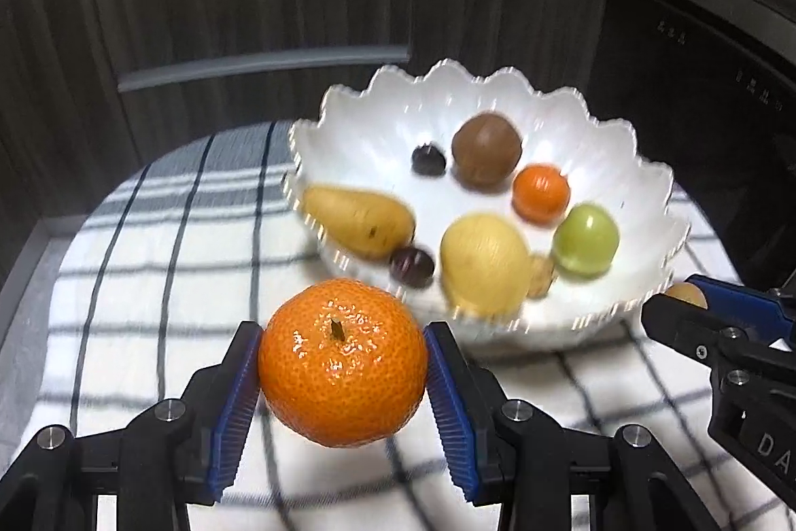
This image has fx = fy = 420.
[request] Of the lemon at <485, 255> and the large orange mandarin at <341, 360>, which is a longer way from the camera?
A: the lemon B: the large orange mandarin
[reply] A
[request] From this photo, how wide is the large orange mandarin at <341, 360>?
A: 1.0 inches B: 1.7 inches C: 2.9 inches D: 0.6 inches
[reply] B
[request] Looking at this photo, what's the depth of the white scalloped bowl at <364, 139>?
A: 4.2 inches B: 7.5 inches C: 13.5 inches D: 24.2 inches
[reply] C
